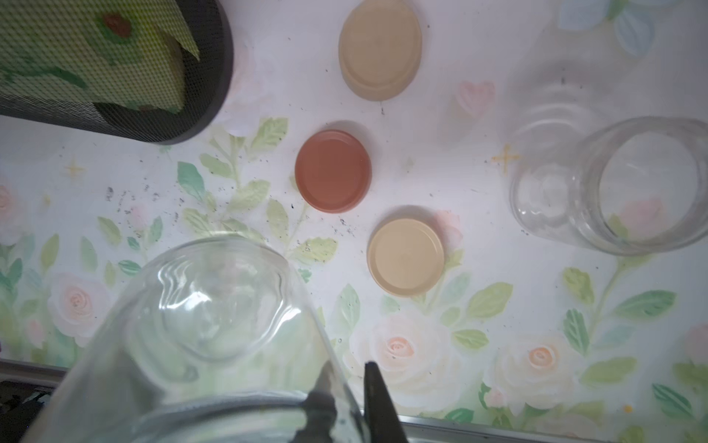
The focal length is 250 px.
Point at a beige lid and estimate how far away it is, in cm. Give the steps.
Position in the image: (382, 37)
Edges: (339, 50), (421, 50)
Size in the image = 421 - 339 = 82 px
Real size: about 8.9 cm
Distance from the camera = focal length * real size / size in the image = 250 * 8.9 / 82 = 27.1 cm
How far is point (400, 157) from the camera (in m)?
0.278
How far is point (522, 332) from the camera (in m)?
0.281
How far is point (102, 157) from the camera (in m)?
0.336
